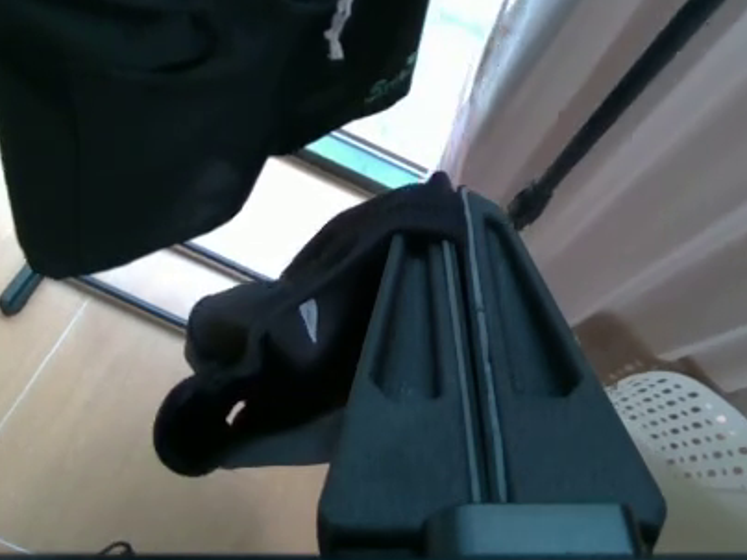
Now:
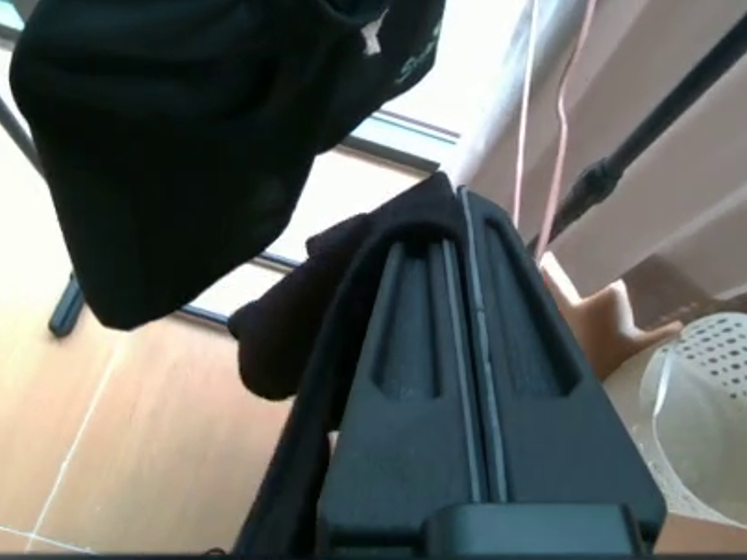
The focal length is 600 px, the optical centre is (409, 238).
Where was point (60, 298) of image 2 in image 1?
[13, 278]
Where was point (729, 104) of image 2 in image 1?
[676, 161]
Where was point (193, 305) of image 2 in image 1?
[147, 302]
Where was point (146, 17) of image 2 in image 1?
out of view
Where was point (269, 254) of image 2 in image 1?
[231, 261]
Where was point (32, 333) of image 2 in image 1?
out of view
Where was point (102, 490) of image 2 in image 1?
[21, 475]
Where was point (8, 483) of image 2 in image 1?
out of view
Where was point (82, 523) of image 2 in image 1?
out of view
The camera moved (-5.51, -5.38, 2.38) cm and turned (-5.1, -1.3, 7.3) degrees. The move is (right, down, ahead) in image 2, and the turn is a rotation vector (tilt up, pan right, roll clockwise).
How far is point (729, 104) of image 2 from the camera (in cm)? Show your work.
Match in image 1: (676, 161)
Lens distortion: small
With the camera's turn undone = (676, 161) rotated by (5.1, 1.3, -7.3) degrees = (682, 70)
Parallax in x = 682 − 729 = -47 px
Pixels from centre = 682 − 409 = 273 px
Depth = (focal length × move right − pixels from centre × move ahead) ÷ parallax = (600 × (-5.51) − 273 × 2.38) ÷ (-47) = (-3306 − 649.74) ÷ (-47) = -3955.74 ÷ (-47) = 84.2 cm
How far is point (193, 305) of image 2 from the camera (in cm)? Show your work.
Match in image 1: (147, 302)
Lens distortion: small
With the camera's turn undone = (147, 302) rotated by (5.1, 1.3, -7.3) degrees = (172, 279)
Parallax in y = 279 − 305 = -26 px
Pixels from centre = 279 − 238 = 41 px
Depth = (focal length × move down − pixels from centre × move ahead) ÷ parallax = (600 × (-5.38) − 41 × 2.38) ÷ (-26) = (-3228 − 97.58) ÷ (-26) = -3325.58 ÷ (-26) = 127.9 cm
